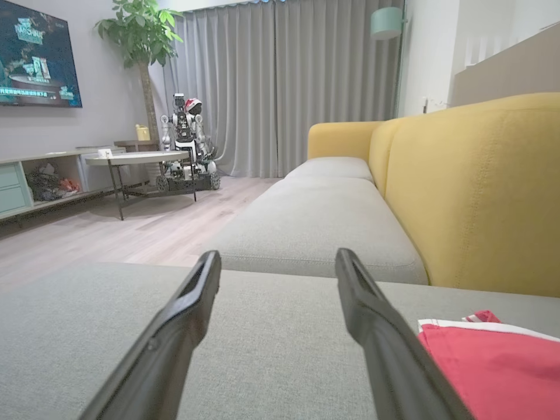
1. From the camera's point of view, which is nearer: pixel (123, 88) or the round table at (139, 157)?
the round table at (139, 157)
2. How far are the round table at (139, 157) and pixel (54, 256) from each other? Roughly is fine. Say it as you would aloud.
ninety-two centimetres
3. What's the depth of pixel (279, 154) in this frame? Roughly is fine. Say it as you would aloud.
four hundred three centimetres
